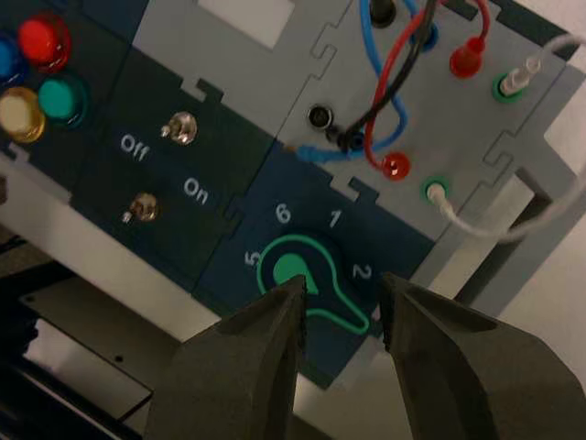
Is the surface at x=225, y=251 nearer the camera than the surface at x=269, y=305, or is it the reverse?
the surface at x=269, y=305
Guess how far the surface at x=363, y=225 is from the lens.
20.0cm
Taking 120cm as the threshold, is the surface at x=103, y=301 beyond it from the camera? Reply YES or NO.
NO
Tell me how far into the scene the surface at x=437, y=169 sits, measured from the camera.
18.4cm
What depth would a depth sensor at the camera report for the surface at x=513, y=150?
17.2cm
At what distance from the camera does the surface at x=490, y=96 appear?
17.2cm
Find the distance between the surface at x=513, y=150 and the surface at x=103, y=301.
57.1cm
